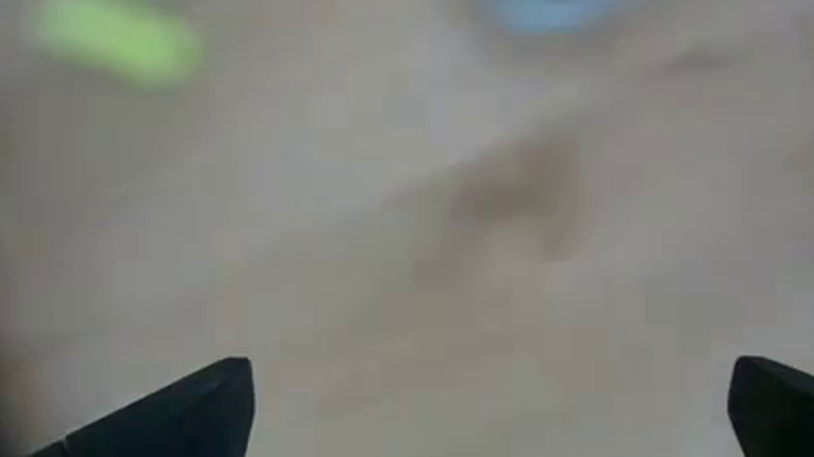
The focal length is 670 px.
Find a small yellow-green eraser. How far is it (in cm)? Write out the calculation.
Position in the image: (98, 29)
Endpoints: (38, 8), (198, 63)
Apparent size = √((198 − 38)² + (63 − 8)²) = 169 px
True size ≈ 6.0 cm
Distance from the camera = focal length × true size / apparent size = 670 × 6.0 / 169 = 23.8 cm
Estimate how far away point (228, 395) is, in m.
0.10
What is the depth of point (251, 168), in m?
0.24
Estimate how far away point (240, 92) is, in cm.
24.3
